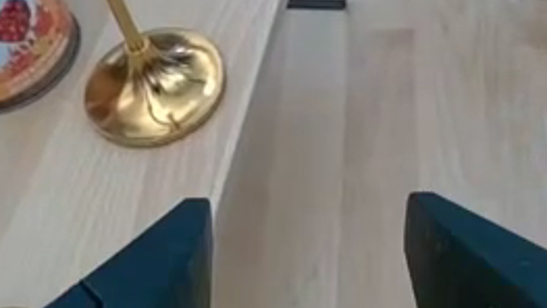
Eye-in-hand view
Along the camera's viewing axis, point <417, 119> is 46.0 centimetres out.
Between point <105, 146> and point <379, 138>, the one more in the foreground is point <105, 146>.
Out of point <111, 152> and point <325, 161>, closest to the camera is point <111, 152>.
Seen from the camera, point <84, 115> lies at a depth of 31.2 centimetres.
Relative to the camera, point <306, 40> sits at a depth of 51.5 centimetres.
